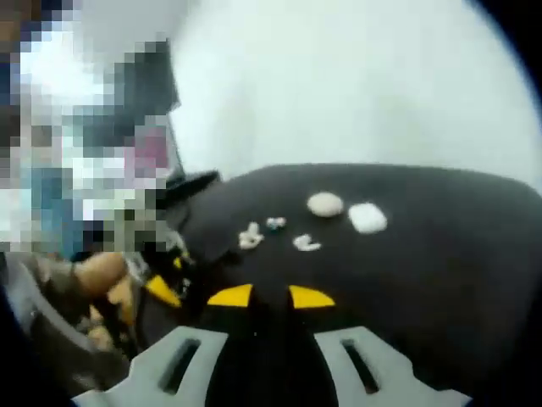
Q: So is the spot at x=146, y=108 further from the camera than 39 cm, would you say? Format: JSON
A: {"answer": true}
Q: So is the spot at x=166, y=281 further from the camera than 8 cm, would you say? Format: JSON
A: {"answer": true}
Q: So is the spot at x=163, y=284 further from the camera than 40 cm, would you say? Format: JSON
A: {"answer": false}
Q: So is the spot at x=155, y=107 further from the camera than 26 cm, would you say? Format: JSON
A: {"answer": true}
